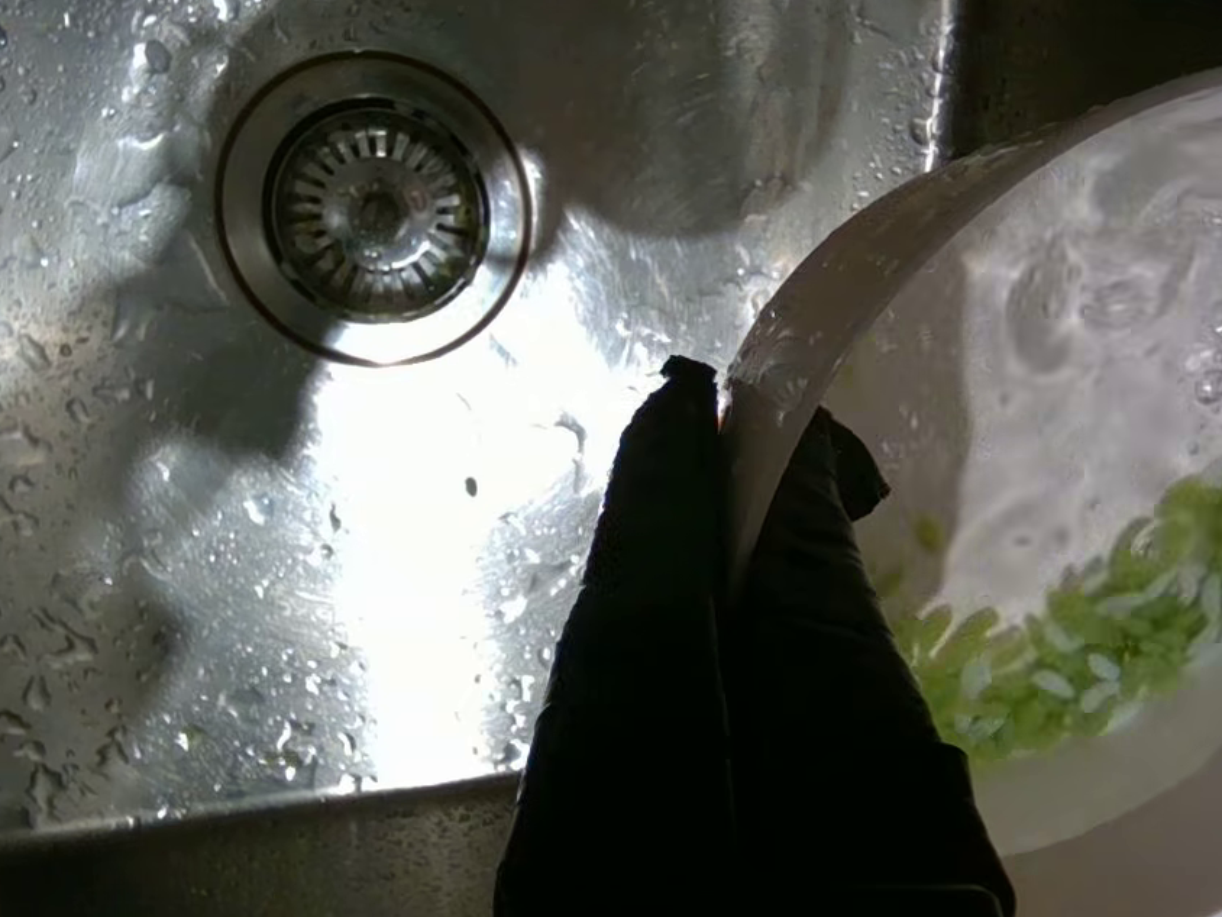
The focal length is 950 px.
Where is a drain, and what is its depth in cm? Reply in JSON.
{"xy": [372, 199], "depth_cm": 36.1}
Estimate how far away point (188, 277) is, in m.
0.354
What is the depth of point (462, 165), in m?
0.362
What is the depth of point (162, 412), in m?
0.371
